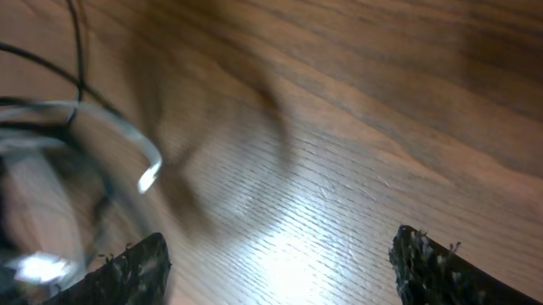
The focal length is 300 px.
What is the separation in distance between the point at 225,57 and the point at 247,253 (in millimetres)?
143

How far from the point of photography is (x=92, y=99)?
0.856 ft

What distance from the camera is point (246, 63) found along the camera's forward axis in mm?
198

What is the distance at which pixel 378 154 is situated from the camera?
0.568 ft

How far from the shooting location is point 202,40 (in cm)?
20.8

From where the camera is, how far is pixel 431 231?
168mm

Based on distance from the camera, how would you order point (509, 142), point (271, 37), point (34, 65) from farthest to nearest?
point (34, 65) → point (271, 37) → point (509, 142)

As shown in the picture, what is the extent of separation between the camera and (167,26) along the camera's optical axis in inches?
8.59

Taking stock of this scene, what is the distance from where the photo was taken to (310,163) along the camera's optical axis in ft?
0.62

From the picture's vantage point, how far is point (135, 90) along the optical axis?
0.785 ft

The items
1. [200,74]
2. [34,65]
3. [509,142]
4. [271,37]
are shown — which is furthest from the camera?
[34,65]

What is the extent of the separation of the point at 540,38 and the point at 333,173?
0.12 metres

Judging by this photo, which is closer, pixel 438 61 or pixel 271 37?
pixel 438 61

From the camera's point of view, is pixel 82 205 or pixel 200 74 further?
pixel 82 205

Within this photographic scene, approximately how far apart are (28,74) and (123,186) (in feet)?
0.52

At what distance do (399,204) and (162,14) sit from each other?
0.693 ft

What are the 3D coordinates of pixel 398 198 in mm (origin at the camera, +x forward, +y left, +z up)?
(172, -75, -27)

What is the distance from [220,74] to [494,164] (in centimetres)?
17.2

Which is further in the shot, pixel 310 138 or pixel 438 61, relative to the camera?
pixel 310 138

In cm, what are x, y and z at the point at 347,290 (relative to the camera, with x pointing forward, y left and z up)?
(19.3, -5.0, -9.1)

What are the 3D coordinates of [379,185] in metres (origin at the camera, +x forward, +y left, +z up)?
(0.175, -0.064, -0.019)

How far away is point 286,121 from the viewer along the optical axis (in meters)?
0.19

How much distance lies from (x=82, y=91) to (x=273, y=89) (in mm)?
187
